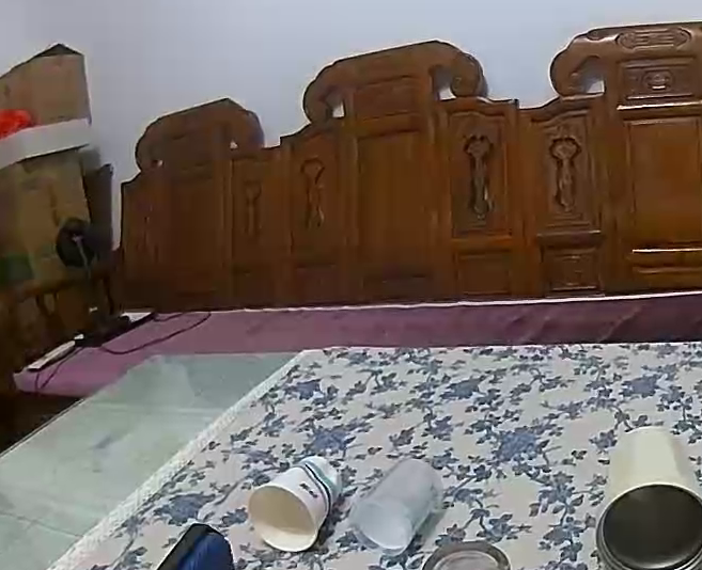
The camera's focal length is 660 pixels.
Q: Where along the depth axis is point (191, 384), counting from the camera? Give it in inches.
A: 43.0
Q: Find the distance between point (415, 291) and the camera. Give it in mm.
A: 1746
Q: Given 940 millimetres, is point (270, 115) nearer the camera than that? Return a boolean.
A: False
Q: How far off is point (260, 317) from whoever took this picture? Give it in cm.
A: 185.2
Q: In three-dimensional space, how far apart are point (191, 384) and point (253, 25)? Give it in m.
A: 1.283
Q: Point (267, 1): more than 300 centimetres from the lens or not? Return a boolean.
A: False
